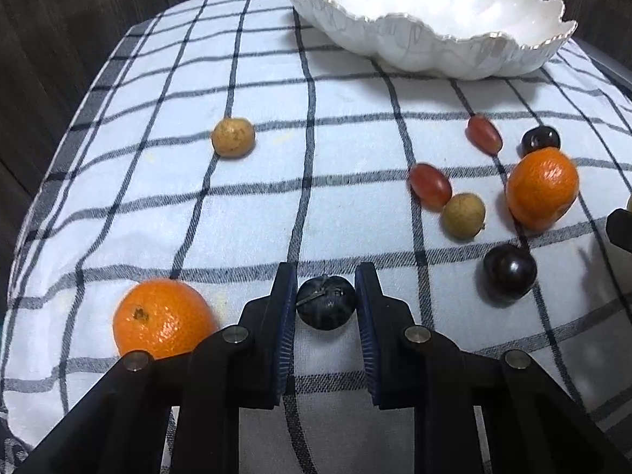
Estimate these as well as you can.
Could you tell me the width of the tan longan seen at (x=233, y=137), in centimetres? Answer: about 2.8 centimetres
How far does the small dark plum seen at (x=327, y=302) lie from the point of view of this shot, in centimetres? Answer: about 11.7 centimetres
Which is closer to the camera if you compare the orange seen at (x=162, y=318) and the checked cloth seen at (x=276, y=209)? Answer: the orange
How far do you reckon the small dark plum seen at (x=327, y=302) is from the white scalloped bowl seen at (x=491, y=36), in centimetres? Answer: about 17.9 centimetres
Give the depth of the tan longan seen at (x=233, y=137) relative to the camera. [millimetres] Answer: about 192 millimetres
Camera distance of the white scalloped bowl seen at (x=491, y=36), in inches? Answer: about 6.8 inches
